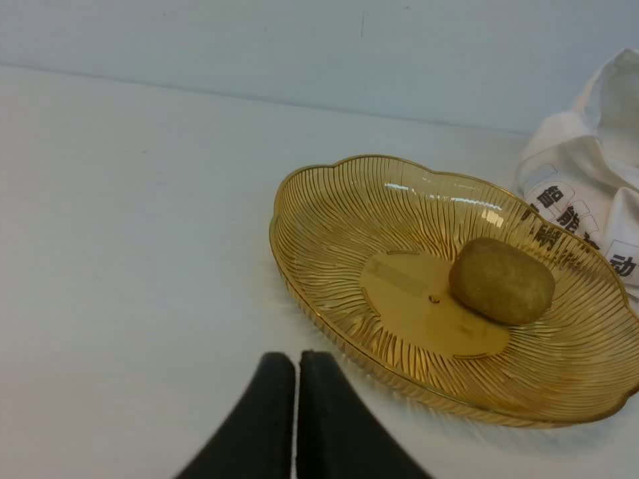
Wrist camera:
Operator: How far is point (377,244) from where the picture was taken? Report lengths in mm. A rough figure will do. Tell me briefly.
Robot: About 458 mm from the camera.
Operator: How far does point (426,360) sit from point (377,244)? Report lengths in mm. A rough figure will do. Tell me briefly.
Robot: Estimated: 113 mm.
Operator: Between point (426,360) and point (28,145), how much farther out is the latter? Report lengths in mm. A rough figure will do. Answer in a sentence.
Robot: Depth difference is 76 mm.
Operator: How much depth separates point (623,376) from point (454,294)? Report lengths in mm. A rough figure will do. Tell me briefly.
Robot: 67 mm, approximately.
